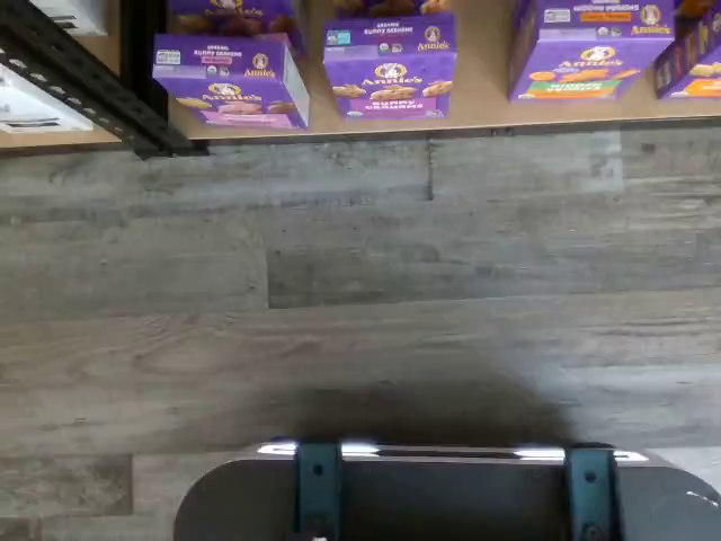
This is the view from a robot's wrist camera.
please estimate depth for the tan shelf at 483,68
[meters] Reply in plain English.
In camera coordinates, the tan shelf at 483,68 has a depth of 0.90 meters.
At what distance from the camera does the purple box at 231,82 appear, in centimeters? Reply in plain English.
The range from the camera to the purple box at 231,82 is 72 centimeters.
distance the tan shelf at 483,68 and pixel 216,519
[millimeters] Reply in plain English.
As the crow flies, the tan shelf at 483,68 to pixel 216,519 is 641 millimeters.
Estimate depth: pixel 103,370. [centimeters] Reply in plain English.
From the viewpoint of this photo, pixel 103,370 is 98 centimeters away.
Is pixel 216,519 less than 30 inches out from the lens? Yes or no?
yes
